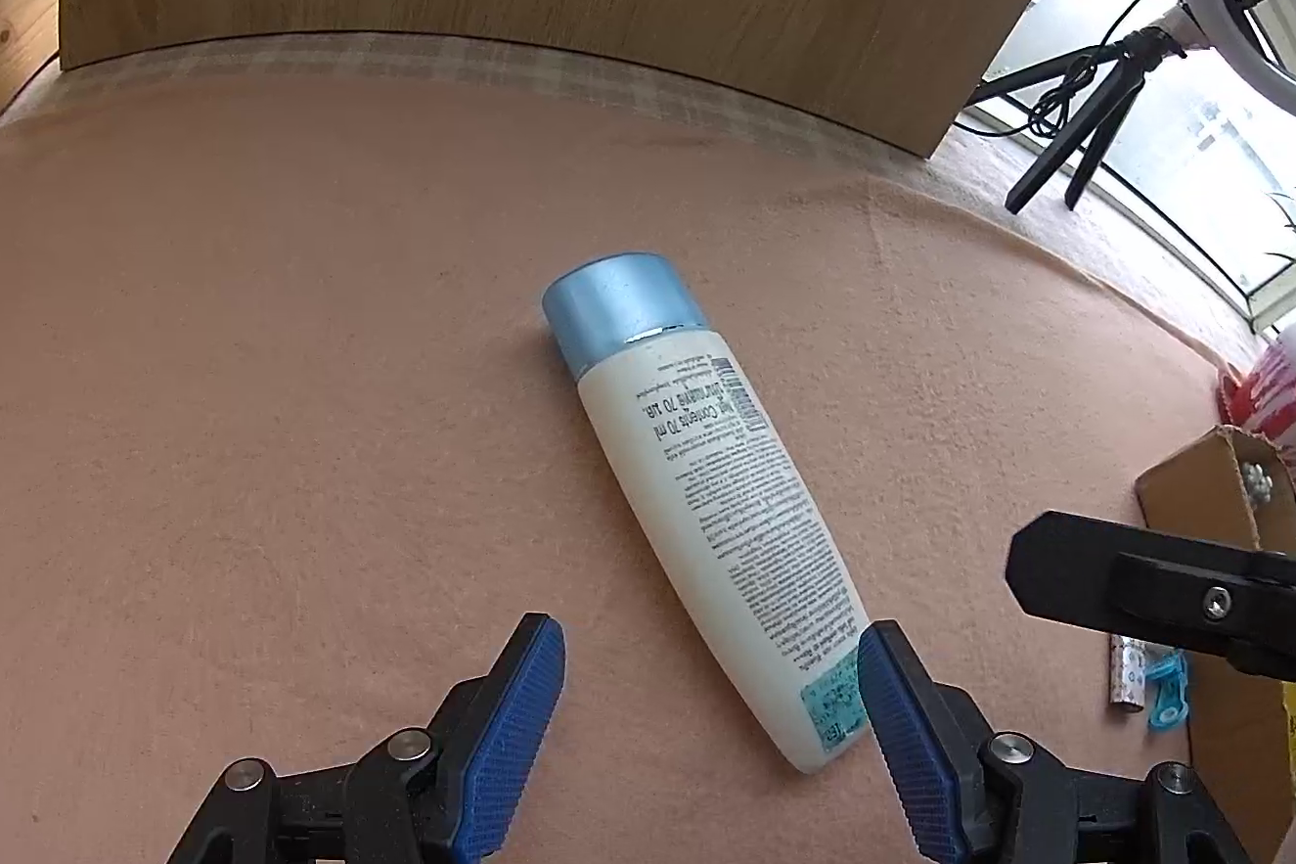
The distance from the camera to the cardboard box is 23.8 cm.
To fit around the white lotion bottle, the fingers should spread 4.1 cm.
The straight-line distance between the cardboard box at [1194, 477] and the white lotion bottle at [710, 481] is 26.9 cm.
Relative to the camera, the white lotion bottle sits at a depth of 13.8 cm.
